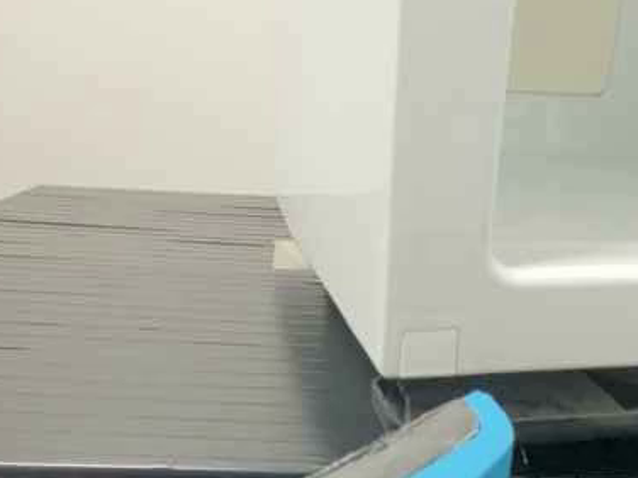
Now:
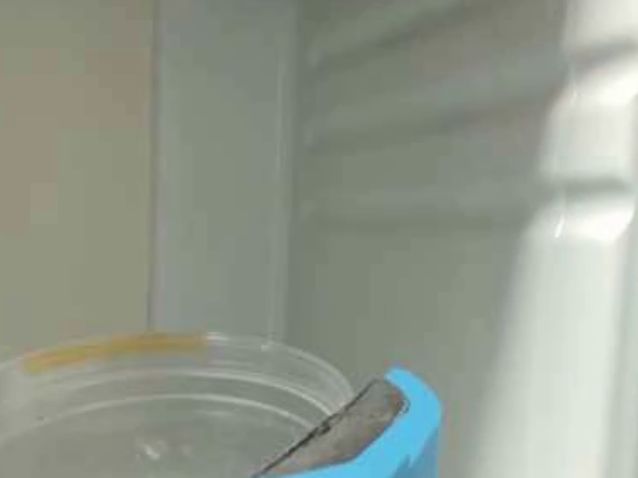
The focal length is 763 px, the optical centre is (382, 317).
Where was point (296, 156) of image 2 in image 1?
out of view
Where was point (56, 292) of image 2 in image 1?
[543, 27]
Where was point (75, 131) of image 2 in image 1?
out of view
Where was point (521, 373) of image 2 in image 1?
out of view
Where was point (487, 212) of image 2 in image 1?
out of view
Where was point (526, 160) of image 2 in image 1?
out of view
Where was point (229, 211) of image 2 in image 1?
out of view
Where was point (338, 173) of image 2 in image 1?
out of view
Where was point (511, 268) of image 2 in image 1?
out of view
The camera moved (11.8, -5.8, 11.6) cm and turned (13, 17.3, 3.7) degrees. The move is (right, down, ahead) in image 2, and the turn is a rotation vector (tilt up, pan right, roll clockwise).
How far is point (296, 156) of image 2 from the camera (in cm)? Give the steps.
In image 1: out of view, so can't triangulate
Depth by eye: about 47.3 cm
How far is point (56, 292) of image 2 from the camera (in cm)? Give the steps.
In image 1: (543, 27)
Lens distortion: small
Corrected for the turn = (543, 27) rotated by (-13, -17.3, -3.7) degrees = (295, 214)
Disparity in x = 295 - 56 = 239 px
Pixels from centre = 295 - 382 = -87 px
Depth = (focal length * move right - pixels from centre * move ahead) / disparity = (763 * 11.8 - (-87) * 11.6) / 239 = (9003.4 - (-1009.2)) / 239 = 10012.6 / 239 = 41.9 cm
